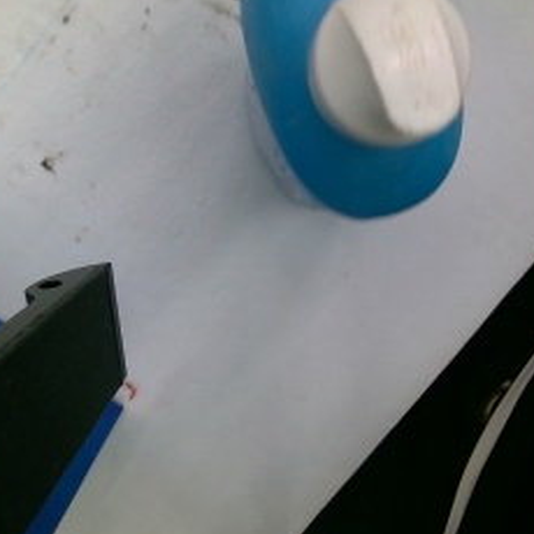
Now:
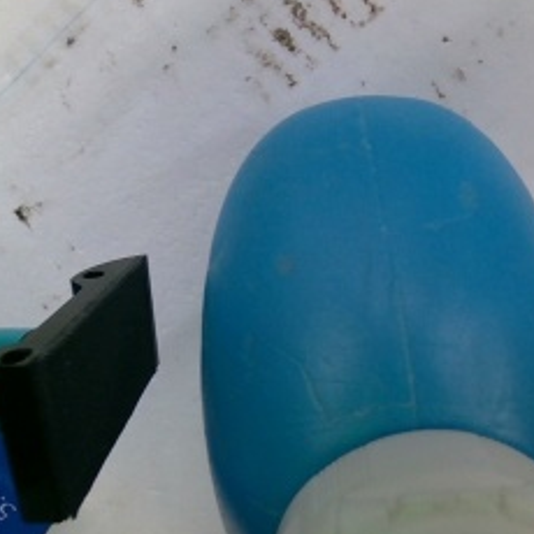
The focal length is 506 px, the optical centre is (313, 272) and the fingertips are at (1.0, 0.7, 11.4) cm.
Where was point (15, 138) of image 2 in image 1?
[32, 103]
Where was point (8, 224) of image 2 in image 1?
[36, 175]
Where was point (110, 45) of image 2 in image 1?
[97, 16]
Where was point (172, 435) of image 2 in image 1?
[201, 328]
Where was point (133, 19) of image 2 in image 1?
out of view
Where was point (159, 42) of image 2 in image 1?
[135, 8]
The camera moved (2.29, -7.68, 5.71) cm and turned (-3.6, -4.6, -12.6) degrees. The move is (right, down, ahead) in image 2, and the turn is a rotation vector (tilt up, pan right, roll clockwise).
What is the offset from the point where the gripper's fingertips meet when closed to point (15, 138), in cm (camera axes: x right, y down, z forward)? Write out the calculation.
Match in image 1: (32, 103)
Lens distortion: small
Corrected for the turn = (32, 103) rotated by (3.6, 4.6, 12.6) degrees = (122, 21)
Parallax in y = 21 - 138 = -117 px
Pixels from centre = 21 - 272 = -251 px
Depth = (focal length * move down - pixels from centre * move ahead) / parallax = (506 * (-7.68) - (-251) * 5.71) / (-117) = (-3886.08 - (-1433.21)) / (-117) = -2452.87 / (-117) = 21.0 cm
Right of the camera = (x - centre x) * depth / focal length = (15 - 313) * 21.0 / 506 = -12.4 cm
Down from the camera = (y - centre y) * depth / focal length = (138 - 272) * 21.0 / 506 = -5.6 cm
Offset = (right, down, depth) - fingertips = (-12.4, -5.6, 21.0) - (1.0, 0.7, 11.4) = (-13.4, -6.3, 9.6) cm
Would closing now pinch that exact spot? no
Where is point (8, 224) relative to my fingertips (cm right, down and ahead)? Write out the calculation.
Match in image 1: (36, 175)
Lens distortion: small
Corrected for the turn = (36, 175) rotated by (3.6, 4.6, 12.6) degrees = (112, 93)
Parallax in y = 93 - 224 = -131 px
Pixels from centre = 93 - 272 = -179 px
Depth = (focal length * move down - pixels from centre * move ahead) / parallax = (506 * (-7.68) - (-179) * 5.71) / (-131) = (-3886.08 - (-1022.09)) / (-131) = -2863.99 / (-131) = 21.9 cm
Right of the camera: about -13.4 cm
Down from the camera: about -2.1 cm
Offset = (right, down, depth) - fingertips = (-13.4, -2.1, 21.9) - (1.0, 0.7, 11.4) = (-14.4, -2.8, 10.5) cm
Would closing now pinch that exact spot? no
